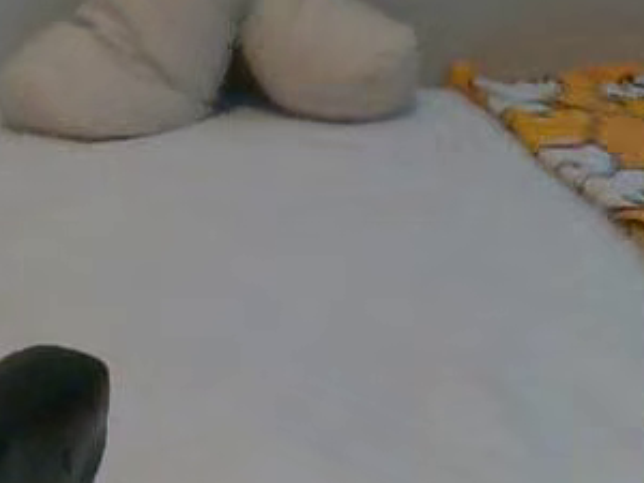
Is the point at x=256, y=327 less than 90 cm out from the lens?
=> Yes
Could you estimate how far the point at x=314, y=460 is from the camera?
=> Around 43.5 cm
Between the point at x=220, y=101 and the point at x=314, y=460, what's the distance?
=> Around 70.4 cm
